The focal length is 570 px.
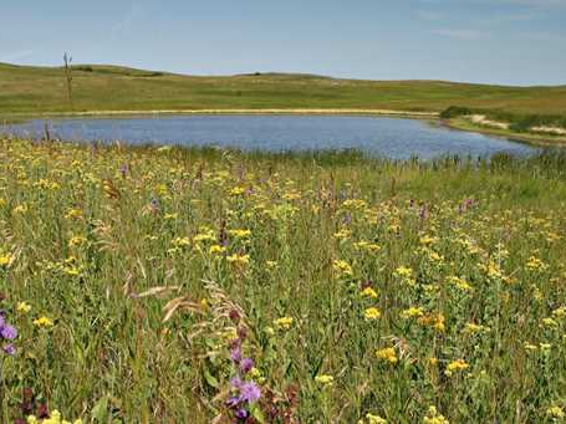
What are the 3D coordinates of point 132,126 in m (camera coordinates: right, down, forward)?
(-11.55, -6.58, 43.42)

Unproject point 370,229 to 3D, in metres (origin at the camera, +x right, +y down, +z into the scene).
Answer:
(0.86, 0.17, 5.67)

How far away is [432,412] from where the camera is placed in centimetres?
210

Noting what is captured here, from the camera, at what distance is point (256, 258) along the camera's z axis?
467 centimetres

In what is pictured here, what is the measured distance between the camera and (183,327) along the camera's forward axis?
2.99 metres

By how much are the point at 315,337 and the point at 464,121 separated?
2194 inches

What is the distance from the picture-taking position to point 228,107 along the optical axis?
7380 centimetres

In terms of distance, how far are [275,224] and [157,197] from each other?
1.33 metres

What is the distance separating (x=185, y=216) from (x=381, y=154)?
1944 cm

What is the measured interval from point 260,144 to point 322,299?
87.6 feet

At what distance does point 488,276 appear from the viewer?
3.68 meters

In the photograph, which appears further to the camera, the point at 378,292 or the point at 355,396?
the point at 378,292

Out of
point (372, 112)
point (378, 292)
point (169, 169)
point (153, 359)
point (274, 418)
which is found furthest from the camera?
point (372, 112)

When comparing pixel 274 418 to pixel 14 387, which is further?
pixel 14 387

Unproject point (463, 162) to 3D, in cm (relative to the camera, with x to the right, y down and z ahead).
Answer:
(633, -175, 2015)

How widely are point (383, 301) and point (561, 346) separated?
136 centimetres

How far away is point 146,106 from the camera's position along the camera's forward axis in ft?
228

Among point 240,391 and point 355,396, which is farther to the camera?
point 355,396

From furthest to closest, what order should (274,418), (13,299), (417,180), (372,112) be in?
(372,112), (417,180), (13,299), (274,418)

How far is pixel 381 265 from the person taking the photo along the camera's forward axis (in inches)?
191

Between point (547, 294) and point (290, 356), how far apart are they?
2849mm

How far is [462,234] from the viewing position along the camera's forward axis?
4.98 metres

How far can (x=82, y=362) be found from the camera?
2.53 m
